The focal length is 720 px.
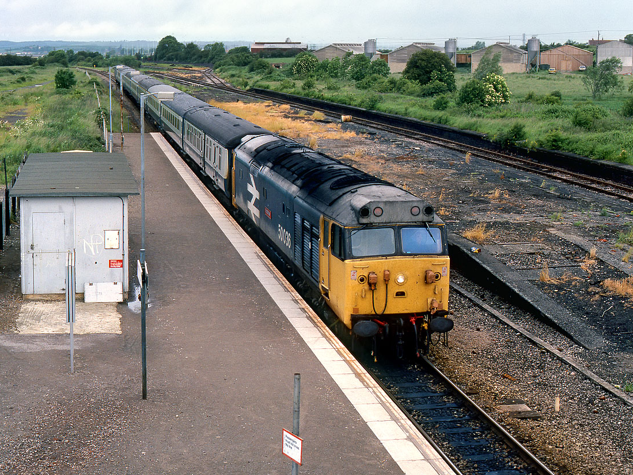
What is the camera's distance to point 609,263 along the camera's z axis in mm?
19957

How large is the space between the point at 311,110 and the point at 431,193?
35.9 m

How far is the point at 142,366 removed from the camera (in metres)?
10.5

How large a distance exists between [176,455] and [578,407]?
23.0 feet

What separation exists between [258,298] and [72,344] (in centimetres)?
474

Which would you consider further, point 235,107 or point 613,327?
point 235,107

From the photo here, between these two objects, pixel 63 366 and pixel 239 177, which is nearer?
pixel 63 366

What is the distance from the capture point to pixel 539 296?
57.2ft

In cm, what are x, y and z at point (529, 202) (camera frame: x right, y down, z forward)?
(827, -138, 2818)

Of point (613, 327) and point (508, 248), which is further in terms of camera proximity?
point (508, 248)

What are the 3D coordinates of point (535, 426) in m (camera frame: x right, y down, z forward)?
(3.57, 3.08, 11.82)

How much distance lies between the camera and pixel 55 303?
14785mm

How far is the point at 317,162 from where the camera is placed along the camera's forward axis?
56.8 feet

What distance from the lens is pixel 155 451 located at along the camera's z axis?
9.19 m

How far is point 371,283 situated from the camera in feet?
41.5

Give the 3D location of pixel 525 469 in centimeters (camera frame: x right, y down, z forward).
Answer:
(301, 334, 1044)

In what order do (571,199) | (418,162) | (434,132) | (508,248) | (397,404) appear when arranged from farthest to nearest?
(434,132), (418,162), (571,199), (508,248), (397,404)

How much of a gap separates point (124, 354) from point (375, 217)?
4.96 meters

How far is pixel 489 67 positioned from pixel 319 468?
2935 inches

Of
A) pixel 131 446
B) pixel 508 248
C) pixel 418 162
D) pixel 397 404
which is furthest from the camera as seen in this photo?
pixel 418 162

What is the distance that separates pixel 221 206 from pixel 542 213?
37.9 feet

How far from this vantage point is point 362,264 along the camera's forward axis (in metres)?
12.6

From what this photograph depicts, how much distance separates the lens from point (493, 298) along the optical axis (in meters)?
18.3
